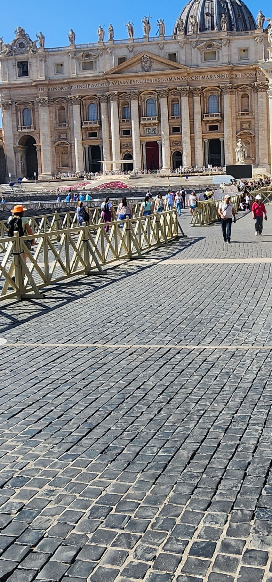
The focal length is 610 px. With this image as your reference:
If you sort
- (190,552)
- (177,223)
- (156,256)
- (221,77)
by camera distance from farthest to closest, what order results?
(221,77) → (177,223) → (156,256) → (190,552)

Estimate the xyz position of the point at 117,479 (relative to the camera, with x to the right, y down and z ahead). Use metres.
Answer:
(-0.10, 1.17, 4.00)

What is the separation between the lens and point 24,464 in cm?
436

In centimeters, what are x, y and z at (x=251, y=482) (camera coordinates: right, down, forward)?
(72, 116, 380)

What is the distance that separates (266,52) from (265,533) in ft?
247

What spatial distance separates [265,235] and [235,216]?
730 centimetres

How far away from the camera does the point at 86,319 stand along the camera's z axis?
353 inches

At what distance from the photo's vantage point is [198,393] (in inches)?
214

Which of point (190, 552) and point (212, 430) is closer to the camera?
point (190, 552)

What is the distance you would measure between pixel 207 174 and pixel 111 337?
5505 cm

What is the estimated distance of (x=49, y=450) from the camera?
4532 millimetres

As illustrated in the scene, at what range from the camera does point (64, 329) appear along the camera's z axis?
843cm

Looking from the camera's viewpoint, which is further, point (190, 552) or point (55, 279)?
point (55, 279)

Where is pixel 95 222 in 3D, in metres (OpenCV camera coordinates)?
(-1.62, -2.93, 25.31)

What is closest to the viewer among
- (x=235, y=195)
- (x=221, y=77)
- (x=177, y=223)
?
(x=177, y=223)

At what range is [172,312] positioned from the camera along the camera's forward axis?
9013 mm

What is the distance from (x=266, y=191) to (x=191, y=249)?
20397 millimetres

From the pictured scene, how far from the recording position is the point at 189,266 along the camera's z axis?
13845 mm

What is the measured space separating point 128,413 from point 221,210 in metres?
14.4

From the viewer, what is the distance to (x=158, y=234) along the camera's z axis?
18.8 metres

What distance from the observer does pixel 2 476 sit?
422cm

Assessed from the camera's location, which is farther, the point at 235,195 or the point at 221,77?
the point at 221,77

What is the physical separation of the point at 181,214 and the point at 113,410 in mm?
30740
